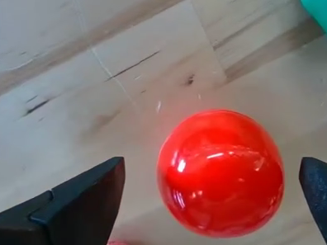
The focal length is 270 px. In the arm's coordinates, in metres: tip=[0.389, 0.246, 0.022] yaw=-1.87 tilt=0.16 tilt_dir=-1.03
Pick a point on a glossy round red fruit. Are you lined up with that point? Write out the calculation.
Glossy round red fruit: pixel (221, 171)
Going straight down, the gripper lands at: (219, 171)
Error right in the picture ≈ 0.000 m
Error up in the picture ≈ 0.004 m
Picture right, in the arm's axes = (cos(yaw), sin(yaw)) = (cos(-1.87), sin(-1.87)) = (-0.295, -0.956)
Picture up, in the arm's axes = (-sin(yaw), cos(yaw)) = (0.956, -0.295)
Move = error right · picture right + error up · picture up = 0.000 · (-0.295, -0.956) + 0.004 · (0.956, -0.295) = (0.004, -0.001) m
Target = tip + move = (0.389, 0.246) + (0.004, -0.001) = (0.393, 0.245) m
Distance to move = √(0.004² + (-0.001)²) = 0.004 m
Lined up (within 0.02 m)? 0.004 < 0.02, so yes
